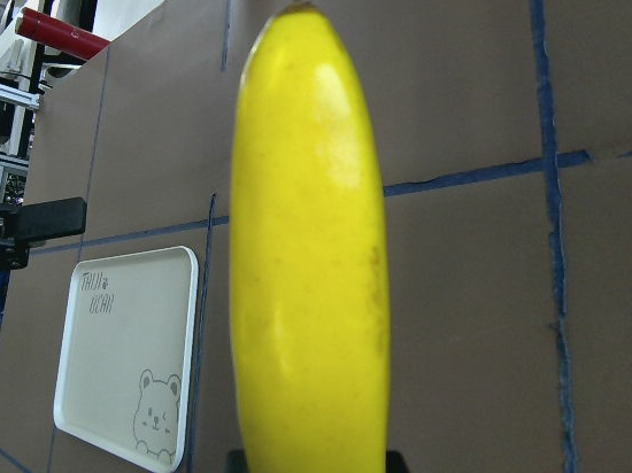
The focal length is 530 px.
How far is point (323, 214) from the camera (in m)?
0.115
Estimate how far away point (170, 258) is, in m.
0.713
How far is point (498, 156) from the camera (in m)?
0.394
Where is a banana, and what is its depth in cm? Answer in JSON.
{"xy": [308, 240], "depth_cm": 11.4}
